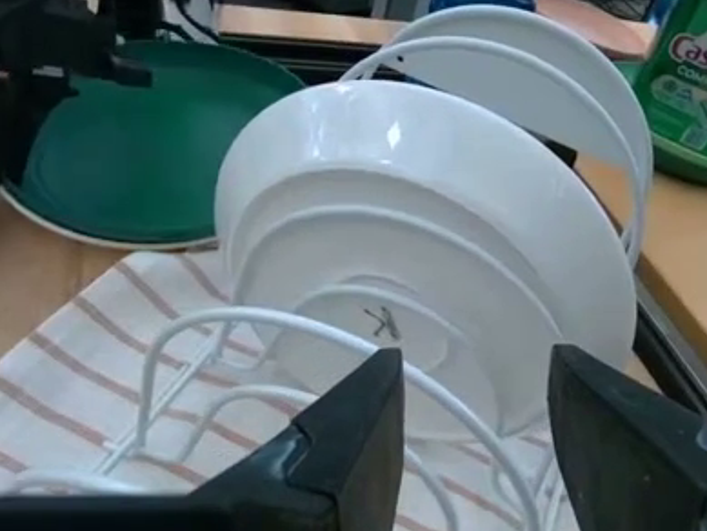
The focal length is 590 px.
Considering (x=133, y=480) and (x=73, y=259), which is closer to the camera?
(x=133, y=480)

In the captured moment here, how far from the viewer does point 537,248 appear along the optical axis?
0.228m

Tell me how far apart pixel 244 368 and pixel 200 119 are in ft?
0.877

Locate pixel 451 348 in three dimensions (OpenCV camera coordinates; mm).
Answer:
(45, 38, 264)

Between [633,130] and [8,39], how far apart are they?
0.365 meters

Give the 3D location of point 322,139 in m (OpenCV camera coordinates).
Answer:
(-0.012, -0.053, 0.253)

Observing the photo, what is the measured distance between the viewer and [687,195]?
0.651 metres

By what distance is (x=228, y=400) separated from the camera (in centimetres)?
37.7

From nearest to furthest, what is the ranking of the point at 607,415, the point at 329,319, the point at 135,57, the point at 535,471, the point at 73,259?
the point at 607,415, the point at 329,319, the point at 535,471, the point at 73,259, the point at 135,57

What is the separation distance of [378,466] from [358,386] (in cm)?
1.2

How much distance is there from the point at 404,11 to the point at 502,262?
2.103 metres

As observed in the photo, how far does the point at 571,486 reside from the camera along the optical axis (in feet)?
0.296

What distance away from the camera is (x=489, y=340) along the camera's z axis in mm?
253

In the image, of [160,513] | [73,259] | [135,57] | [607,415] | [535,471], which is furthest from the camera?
[135,57]

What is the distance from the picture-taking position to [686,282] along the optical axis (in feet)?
1.748

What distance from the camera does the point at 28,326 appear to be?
396 millimetres

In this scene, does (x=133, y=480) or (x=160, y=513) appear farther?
(x=133, y=480)

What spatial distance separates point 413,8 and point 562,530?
2.094 m

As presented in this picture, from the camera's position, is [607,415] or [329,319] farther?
[329,319]

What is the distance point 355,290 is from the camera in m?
0.271

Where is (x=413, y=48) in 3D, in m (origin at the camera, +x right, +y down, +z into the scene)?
(0.031, -0.109, 0.295)

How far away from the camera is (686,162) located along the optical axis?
2.180 ft

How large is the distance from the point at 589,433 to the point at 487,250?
157mm
